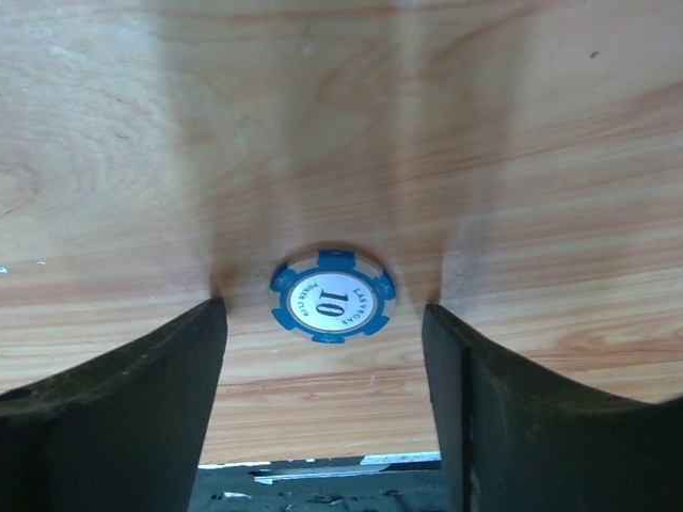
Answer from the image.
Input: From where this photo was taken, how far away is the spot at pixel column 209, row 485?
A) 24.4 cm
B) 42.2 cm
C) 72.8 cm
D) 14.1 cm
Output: A)
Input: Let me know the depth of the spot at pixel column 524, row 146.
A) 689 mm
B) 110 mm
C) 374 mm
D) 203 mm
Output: B)
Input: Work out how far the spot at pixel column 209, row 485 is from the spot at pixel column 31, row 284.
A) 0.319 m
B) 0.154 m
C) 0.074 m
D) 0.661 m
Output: B)
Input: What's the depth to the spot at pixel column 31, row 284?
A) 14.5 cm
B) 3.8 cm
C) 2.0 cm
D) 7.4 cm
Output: A)
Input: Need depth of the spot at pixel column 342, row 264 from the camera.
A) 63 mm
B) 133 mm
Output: B)
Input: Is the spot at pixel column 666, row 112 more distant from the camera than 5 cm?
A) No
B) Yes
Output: B)
